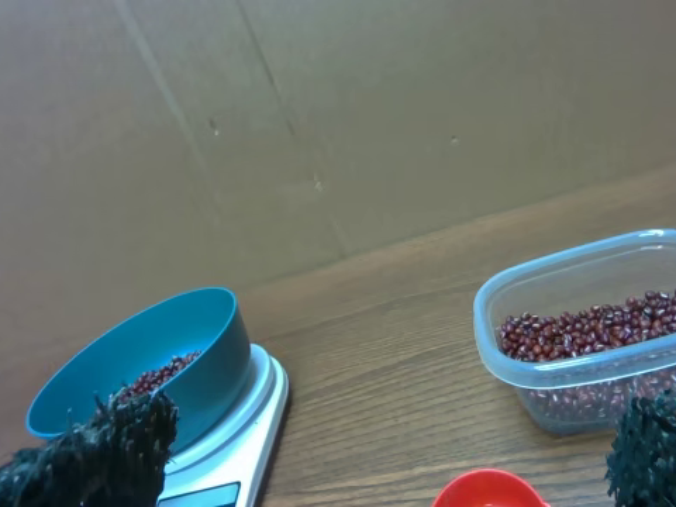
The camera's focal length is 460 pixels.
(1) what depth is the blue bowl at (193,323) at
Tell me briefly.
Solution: Looks like 443 mm.
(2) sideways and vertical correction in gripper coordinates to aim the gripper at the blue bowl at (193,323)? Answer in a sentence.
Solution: It's 203 mm left and 176 mm down.
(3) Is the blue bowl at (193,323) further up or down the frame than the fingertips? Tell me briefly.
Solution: In the frame, the blue bowl at (193,323) appears further up.
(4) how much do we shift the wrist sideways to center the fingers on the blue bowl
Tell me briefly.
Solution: Estimate: 203 mm left.
